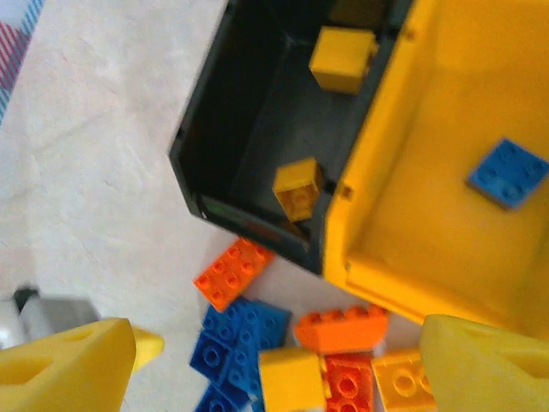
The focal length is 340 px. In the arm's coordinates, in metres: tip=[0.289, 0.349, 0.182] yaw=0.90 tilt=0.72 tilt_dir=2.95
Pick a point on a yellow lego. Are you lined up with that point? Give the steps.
Yellow lego: pixel (344, 53)
Going straight down, the gripper lands at: (354, 294)
Gap right in the image ≈ 0.003 m
Gap up in the image ≈ 0.163 m
Image right, in the arm's axes = (cos(yaw), sin(yaw)) = (cos(0.90), sin(0.90)) = (0.622, 0.783)
Image up, in the arm's axes = (-sin(yaw), cos(yaw)) = (-0.783, 0.622)
Move = gap right × image right + gap up × image up = 0.003 × (0.622, 0.783) + 0.163 × (-0.783, 0.622) = (-0.126, 0.104) m
New position = tip + move = (0.289, 0.349) + (-0.126, 0.104) = (0.163, 0.453) m
Distance to move = √((-0.126)² + 0.104²) = 0.163 m
Lined up (within 0.02 m)? 0.163 ≥ 0.02, so no
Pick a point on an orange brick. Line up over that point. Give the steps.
Orange brick: pixel (229, 275)
Going straight down, the gripper lands at: (354, 294)
Gap right in the image ≈ -0.096 m
Gap up in the image ≈ 0.012 m
Image right, in the arm's axes = (cos(yaw), sin(yaw)) = (cos(0.90), sin(0.90)) = (0.622, 0.783)
Image up, in the arm's axes = (-sin(yaw), cos(yaw)) = (-0.783, 0.622)
Move = gap right × image right + gap up × image up = -0.096 × (0.622, 0.783) + 0.012 × (-0.783, 0.622) = (-0.069, -0.068) m
New position = tip + move = (0.289, 0.349) + (-0.069, -0.068) = (0.220, 0.281) m
Distance to move = √((-0.069)² + (-0.068)²) = 0.097 m
Lined up before moving (within 0.02 m)? 0.097 ≥ 0.02, so no
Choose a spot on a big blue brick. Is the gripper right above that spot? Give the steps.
Big blue brick: pixel (509, 173)
Going straight down, the gripper lands at: (354, 294)
Gap right in the image ≈ 0.094 m
Gap up in the image ≈ 0.070 m
Image right, in the arm's axes = (cos(yaw), sin(yaw)) = (cos(0.90), sin(0.90)) = (0.622, 0.783)
Image up, in the arm's axes = (-sin(yaw), cos(yaw)) = (-0.783, 0.622)
Move = gap right × image right + gap up × image up = 0.094 × (0.622, 0.783) + 0.070 × (-0.783, 0.622) = (0.004, 0.117) m
New position = tip + move = (0.289, 0.349) + (0.004, 0.117) = (0.293, 0.466) m
Distance to move = √(0.004² + 0.117²) = 0.117 m
Lined up (within 0.02 m)? 0.117 ≥ 0.02, so no
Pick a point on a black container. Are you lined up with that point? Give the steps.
Black container: pixel (260, 115)
Going straight down, the gripper lands at: (354, 294)
Gap right in the image ≈ -0.076 m
Gap up in the image ≈ 0.146 m
Image right, in the arm's axes = (cos(yaw), sin(yaw)) = (cos(0.90), sin(0.90)) = (0.622, 0.783)
Image up, in the arm's axes = (-sin(yaw), cos(yaw)) = (-0.783, 0.622)
Move = gap right × image right + gap up × image up = -0.076 × (0.622, 0.783) + 0.146 × (-0.783, 0.622) = (-0.162, 0.031) m
New position = tip + move = (0.289, 0.349) + (-0.162, 0.031) = (0.127, 0.380) m
Distance to move = √((-0.162)² + 0.031²) = 0.165 m
Lined up (within 0.02 m)? 0.165 ≥ 0.02, so no
